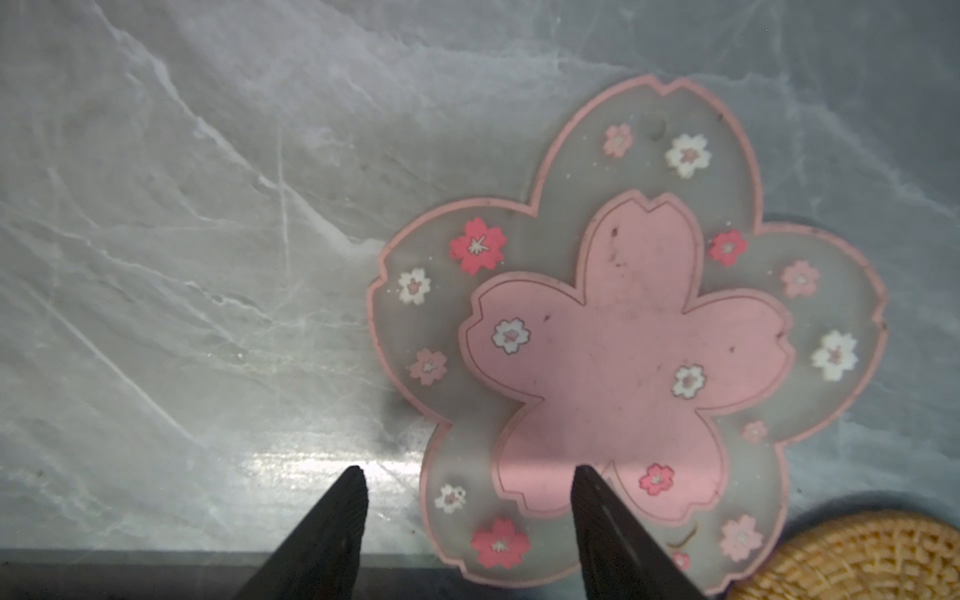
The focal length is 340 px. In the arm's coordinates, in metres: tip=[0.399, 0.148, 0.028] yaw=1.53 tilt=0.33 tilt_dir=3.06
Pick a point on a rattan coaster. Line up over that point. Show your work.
Rattan coaster: pixel (818, 571)
Going straight down, the gripper lands at: (471, 451)
Error right in the image ≈ 0.119 m
Error up in the image ≈ -0.039 m
Image right, in the arm's axes = (cos(yaw), sin(yaw)) = (cos(1.53), sin(1.53)) = (0.041, 0.999)
Image up, in the arm's axes = (-sin(yaw), cos(yaw)) = (-0.999, 0.041)
Move = error right × image right + error up × image up = 0.119 × (0.041, 0.999) + (-0.039) × (-0.999, 0.041) = (0.044, 0.117) m
Goal = tip + move = (0.399, 0.148) + (0.044, 0.117) = (0.443, 0.265) m
Distance to move = √(0.044² + 0.117²) = 0.125 m
Lined up already (within 0.02 m)? 0.125 ≥ 0.02, so no
